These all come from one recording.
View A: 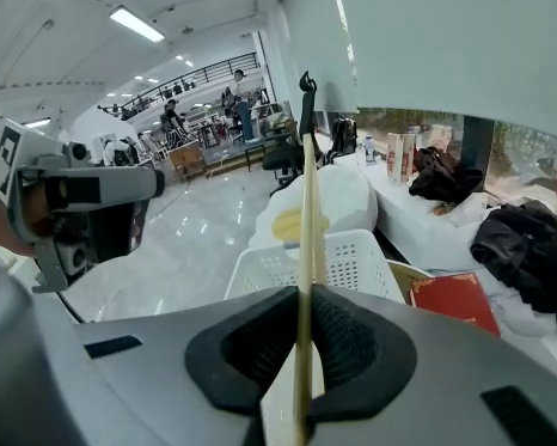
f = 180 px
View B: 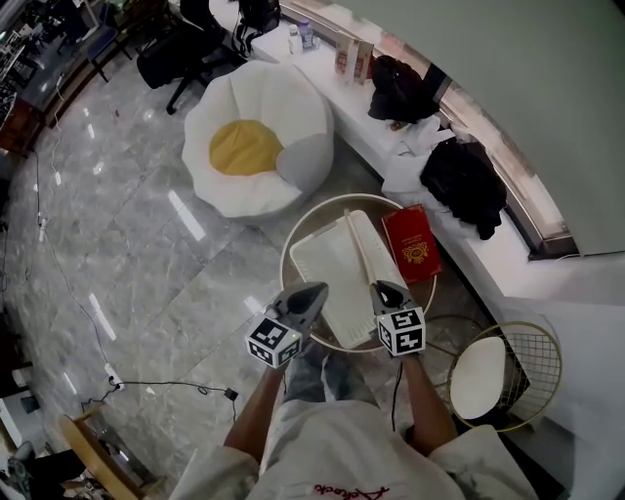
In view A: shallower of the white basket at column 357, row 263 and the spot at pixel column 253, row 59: the white basket at column 357, row 263
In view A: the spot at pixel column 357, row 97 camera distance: 3.3 ft
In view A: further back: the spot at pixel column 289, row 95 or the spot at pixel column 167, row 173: the spot at pixel column 167, row 173
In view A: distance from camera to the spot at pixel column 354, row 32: 2.2 ft
